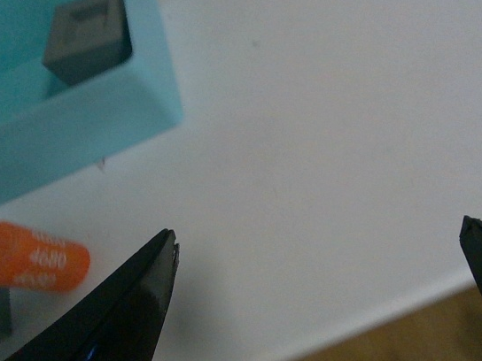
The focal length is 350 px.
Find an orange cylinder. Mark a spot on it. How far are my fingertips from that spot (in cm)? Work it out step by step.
Where the fingertips would meet: at (302, 232), depth ≈ 10.0 cm
Orange cylinder: at (29, 258), depth ≈ 27.3 cm
Ahead = object depth - fingertip depth = 27.3 - 10.0 = 17.3 cm
Right of the fingertips ≈ -20.0 cm
Down from the fingertips ≈ 6.1 cm
Straight-line distance = sqrt(ahead^2 + right^2 + down^2) = sqrt(17.3^2 + (-20.0)^2 + 6.1^2) = 27.1 cm
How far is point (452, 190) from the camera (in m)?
0.283
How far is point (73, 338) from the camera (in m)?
0.062
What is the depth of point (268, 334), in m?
0.270
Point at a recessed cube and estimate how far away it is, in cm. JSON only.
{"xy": [89, 38], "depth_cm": 35.8}
